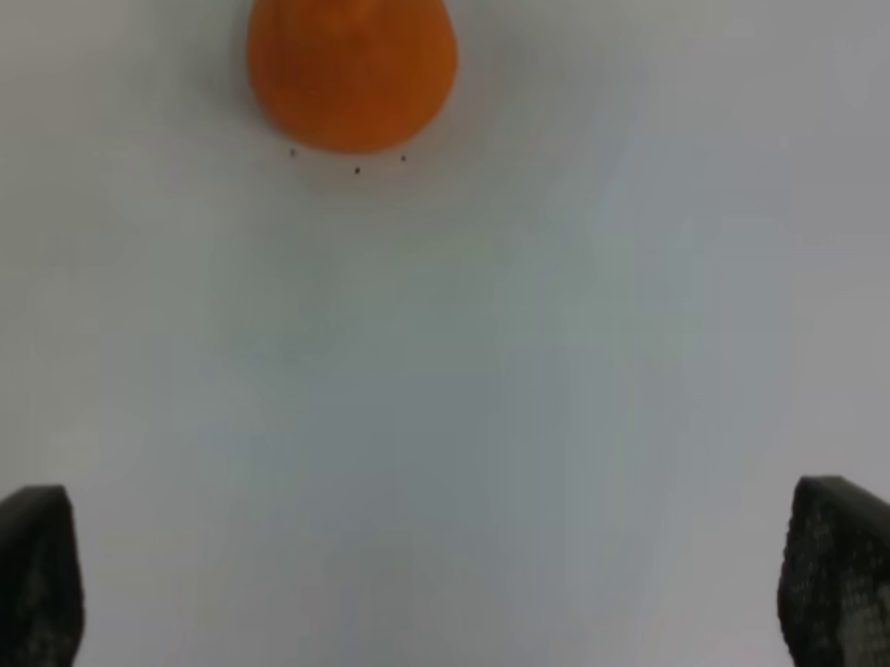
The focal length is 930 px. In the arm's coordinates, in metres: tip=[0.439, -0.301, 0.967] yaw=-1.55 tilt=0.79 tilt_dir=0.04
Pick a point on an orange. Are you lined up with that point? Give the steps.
Orange: at (351, 47)
Spot straight below the gripper: (417, 652)
Gap right in the picture ≈ -0.022 m
Gap up in the picture ≈ 0.208 m
Picture right, in the arm's axes = (cos(yaw), sin(yaw)) = (cos(-1.55), sin(-1.55)) = (0.021, -1.000)
Picture up, in the arm's axes = (-sin(yaw), cos(yaw)) = (1.000, 0.021)
Move = gap right × picture right + gap up × picture up = -0.022 × (0.021, -1.000) + 0.208 × (1.000, 0.021) = (0.208, 0.026) m
Target = tip + move = (0.439, -0.301) + (0.208, 0.026) = (0.647, -0.275) m
Distance to move = √(0.208² + 0.026²) = 0.210 m
Lined up (within 0.02 m)? 0.210 ≥ 0.02, so no
